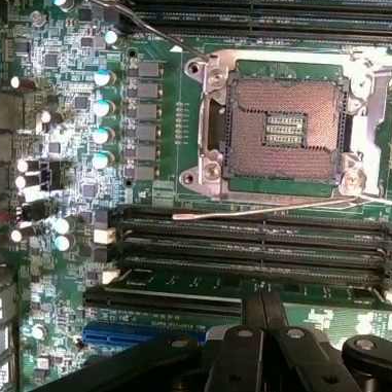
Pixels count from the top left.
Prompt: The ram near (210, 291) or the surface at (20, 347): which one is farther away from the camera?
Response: the surface at (20, 347)

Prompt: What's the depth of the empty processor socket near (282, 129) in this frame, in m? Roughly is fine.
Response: roughly 0.20 m

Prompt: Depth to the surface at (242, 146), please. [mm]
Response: roughly 203 mm

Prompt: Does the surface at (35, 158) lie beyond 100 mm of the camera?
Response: yep

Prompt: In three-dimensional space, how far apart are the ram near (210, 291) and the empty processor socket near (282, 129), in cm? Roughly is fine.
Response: roughly 9 cm

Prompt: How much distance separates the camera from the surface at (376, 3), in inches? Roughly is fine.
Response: roughly 7 in

